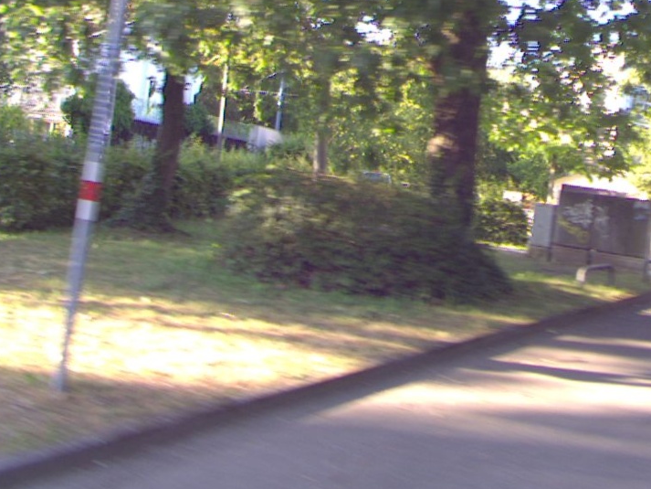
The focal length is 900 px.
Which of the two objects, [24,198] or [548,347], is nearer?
[548,347]

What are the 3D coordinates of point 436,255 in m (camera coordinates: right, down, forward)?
(1.29, 0.12, 10.21)

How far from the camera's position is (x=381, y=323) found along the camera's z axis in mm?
8193

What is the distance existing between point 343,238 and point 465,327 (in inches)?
70.5

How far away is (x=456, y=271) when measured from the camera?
31.9 ft

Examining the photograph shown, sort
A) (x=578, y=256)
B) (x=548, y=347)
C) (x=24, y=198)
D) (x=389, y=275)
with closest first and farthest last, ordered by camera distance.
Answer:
(x=548, y=347) → (x=389, y=275) → (x=24, y=198) → (x=578, y=256)

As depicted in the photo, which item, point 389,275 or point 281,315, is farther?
point 389,275

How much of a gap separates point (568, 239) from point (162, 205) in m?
8.58

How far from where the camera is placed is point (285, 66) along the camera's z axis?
15.6 meters

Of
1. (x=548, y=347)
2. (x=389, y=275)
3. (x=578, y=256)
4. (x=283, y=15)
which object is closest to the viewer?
(x=283, y=15)

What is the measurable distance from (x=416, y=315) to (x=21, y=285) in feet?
11.9

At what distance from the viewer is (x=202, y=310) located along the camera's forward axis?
25.8 ft

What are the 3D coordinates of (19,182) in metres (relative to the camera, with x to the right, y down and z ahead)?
(-4.24, -0.86, 13.09)

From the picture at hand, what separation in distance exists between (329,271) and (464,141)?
245cm

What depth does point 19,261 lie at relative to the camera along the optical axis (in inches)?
401

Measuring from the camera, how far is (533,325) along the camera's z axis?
9063mm

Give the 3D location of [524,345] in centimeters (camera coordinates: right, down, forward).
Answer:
(188, 91, 837)

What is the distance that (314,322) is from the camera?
7870 mm

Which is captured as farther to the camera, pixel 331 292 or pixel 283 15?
pixel 331 292

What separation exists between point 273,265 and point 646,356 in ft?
13.2

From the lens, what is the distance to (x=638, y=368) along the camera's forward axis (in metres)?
7.89

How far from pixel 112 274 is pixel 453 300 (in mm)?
3604

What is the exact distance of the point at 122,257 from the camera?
11304 mm
